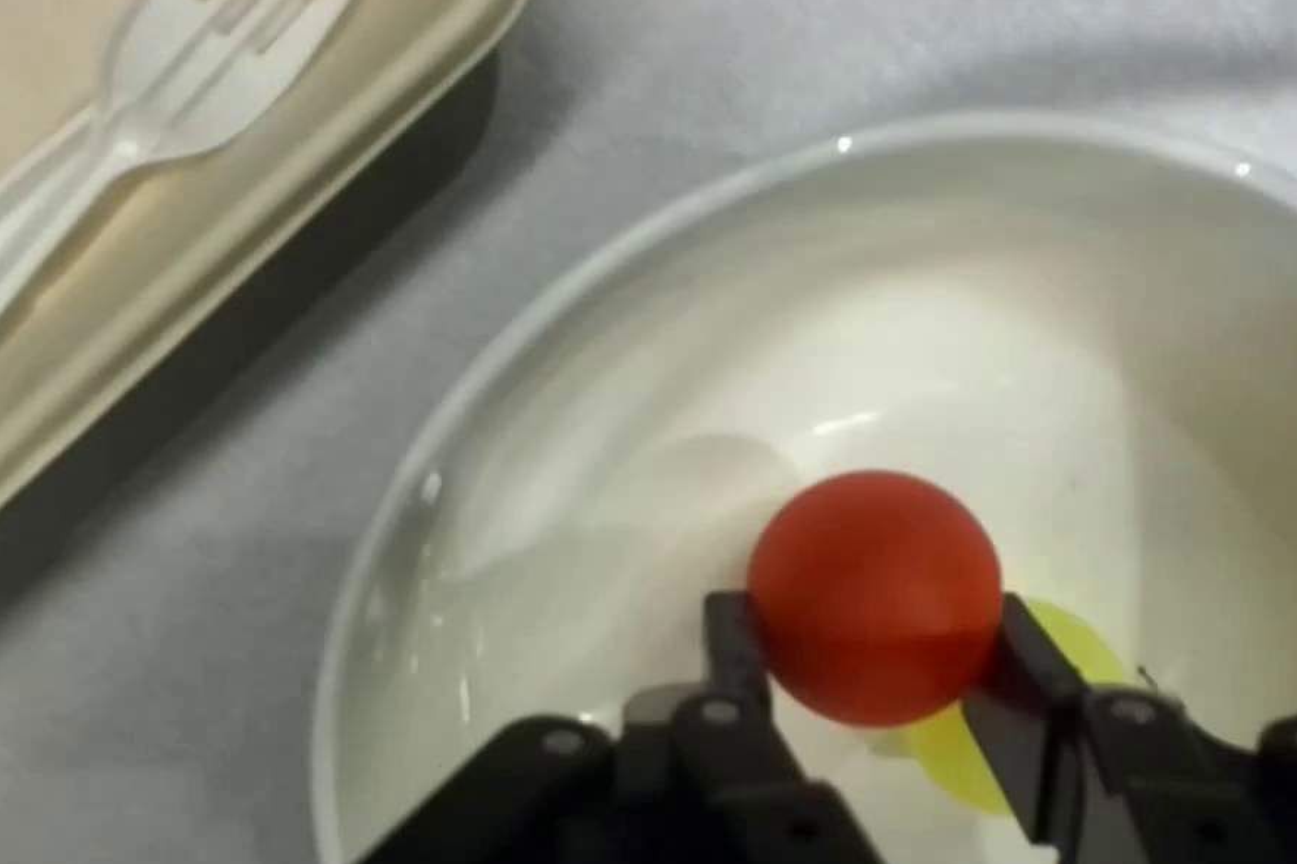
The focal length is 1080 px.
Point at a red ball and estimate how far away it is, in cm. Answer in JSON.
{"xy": [870, 581], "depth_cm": 15.1}
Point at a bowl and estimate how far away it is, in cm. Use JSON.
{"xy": [1040, 310], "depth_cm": 17.9}
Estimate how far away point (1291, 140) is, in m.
0.206
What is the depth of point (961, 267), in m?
0.171
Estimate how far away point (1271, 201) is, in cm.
13.0
